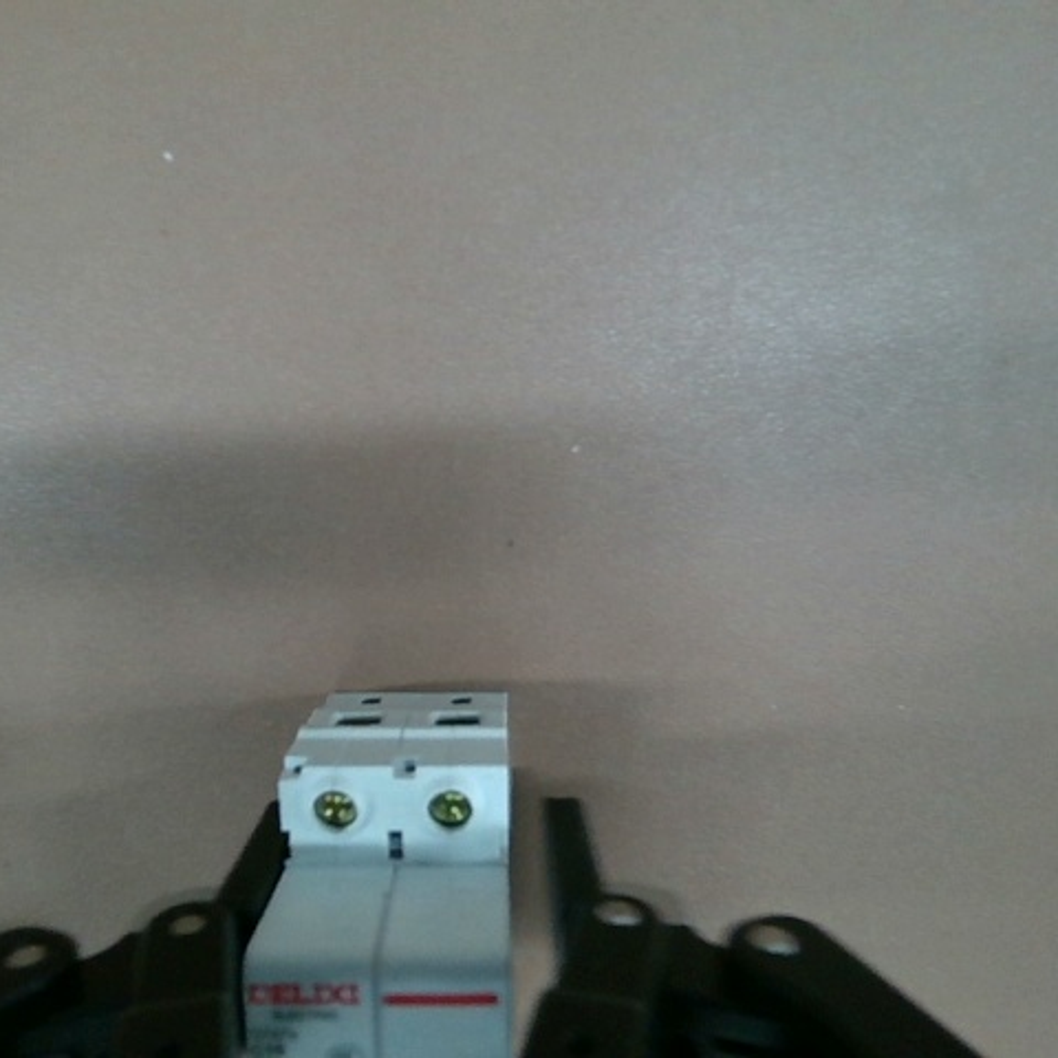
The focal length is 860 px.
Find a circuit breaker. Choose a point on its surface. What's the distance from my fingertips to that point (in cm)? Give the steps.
Where the fingertips would meet: at (425, 843), depth ≈ 16.4 cm
Circuit breaker: at (393, 882), depth ≈ 12.9 cm
Ahead = object depth - fingertip depth = 12.9 - 16.4 = -3.5 cm
Right of the fingertips ≈ -0.3 cm
Down from the fingertips ≈ -0.7 cm
Straight-line distance = sqrt(ahead^2 + right^2 + down^2) = sqrt((-3.5)^2 + (-0.3)^2 + (-0.7)^2) = 3.6 cm
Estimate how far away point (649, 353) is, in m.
0.163
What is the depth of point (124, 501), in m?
0.171
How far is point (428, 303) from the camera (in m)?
0.164
